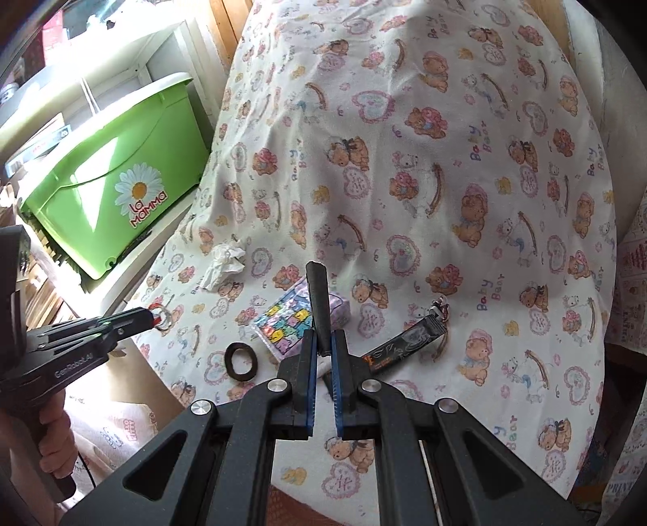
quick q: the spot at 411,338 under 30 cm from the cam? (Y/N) Y
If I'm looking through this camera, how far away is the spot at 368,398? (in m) The depth is 0.070 m.
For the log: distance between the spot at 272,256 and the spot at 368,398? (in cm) approx 23.0 cm
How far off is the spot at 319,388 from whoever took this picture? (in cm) Roughly 18.0 cm from the viewpoint.
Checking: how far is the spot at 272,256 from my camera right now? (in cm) About 28.1 cm from the camera.
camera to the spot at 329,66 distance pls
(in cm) Close to 17.1 cm.
